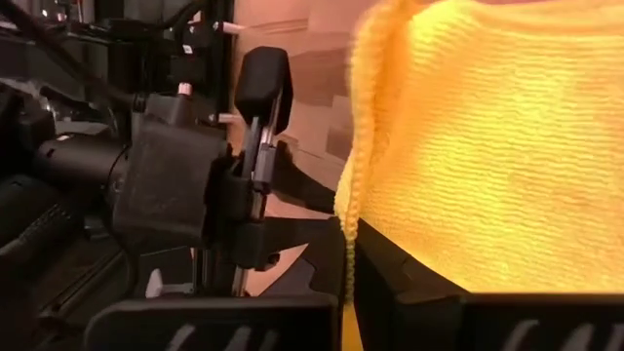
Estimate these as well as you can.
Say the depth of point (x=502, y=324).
Its depth is about 0.035 m.
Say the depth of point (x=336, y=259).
Its depth is about 0.073 m.
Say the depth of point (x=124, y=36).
Its depth is about 0.322 m.
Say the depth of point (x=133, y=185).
Its depth is about 0.143 m.
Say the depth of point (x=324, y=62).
Its depth is about 0.240 m.
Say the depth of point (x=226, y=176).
Its depth is about 0.165 m.
